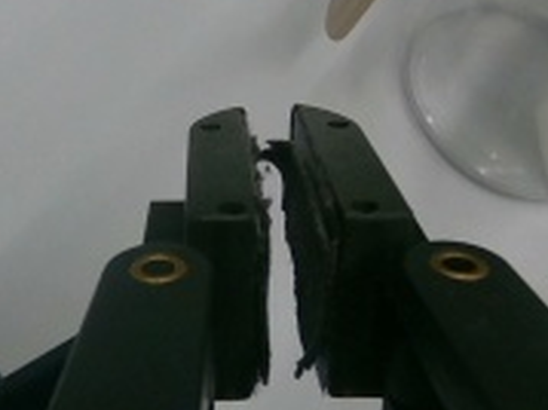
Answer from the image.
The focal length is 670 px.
### I want to know how far the surface at (411, 56) is from the camera. (in millimeters) No need to be exact.
225

### I want to know how far the surface at (436, 151) is from the camera. (in millimeters) No need to be exact.
212

### I want to know how far the surface at (316, 1) is from the camera. (in millimeters) No need to be exact.
224

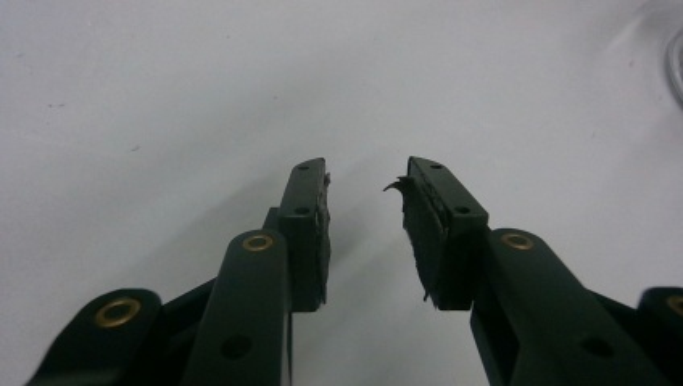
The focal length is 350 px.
### I want to know how far the surface at (571, 73) is from the camera. (in millimeters) No need to be exact.
174

### I want to know how far the surface at (115, 351) is from the camera. (in millimeters) No need to be exact.
49

### I want to know how far the surface at (136, 21) is from the camera. (in millimeters) No need to be exact.
140

